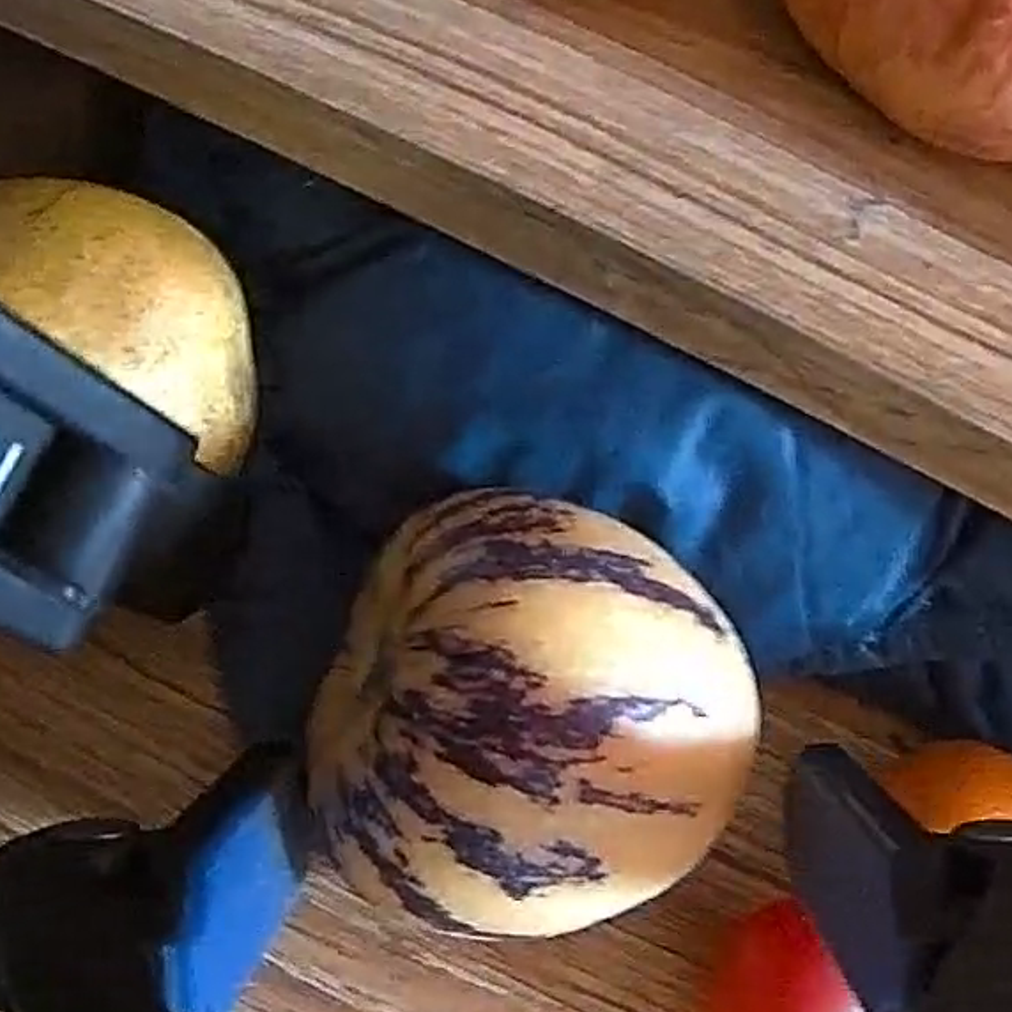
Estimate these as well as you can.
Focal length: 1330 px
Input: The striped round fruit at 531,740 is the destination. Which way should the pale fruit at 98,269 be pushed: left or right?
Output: right
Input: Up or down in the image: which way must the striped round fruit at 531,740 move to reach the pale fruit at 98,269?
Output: up
